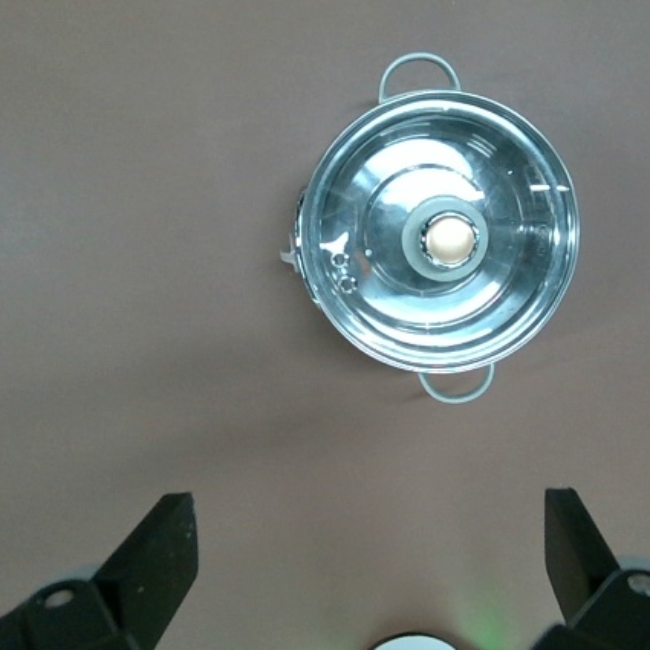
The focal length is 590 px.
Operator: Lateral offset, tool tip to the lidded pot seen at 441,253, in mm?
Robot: Should be 37 millimeters to the right.
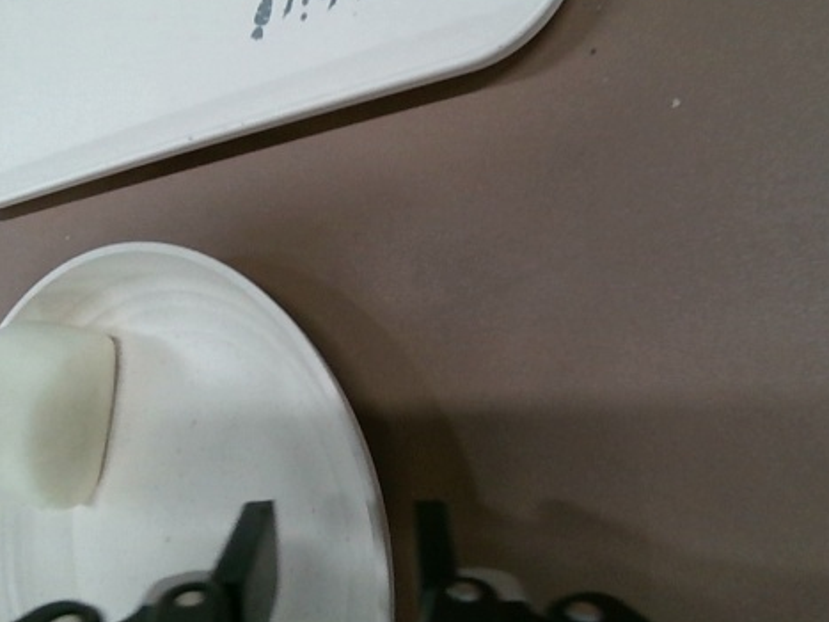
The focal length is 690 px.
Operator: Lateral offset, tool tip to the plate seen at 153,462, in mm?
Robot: Should be 65 millimeters to the left.
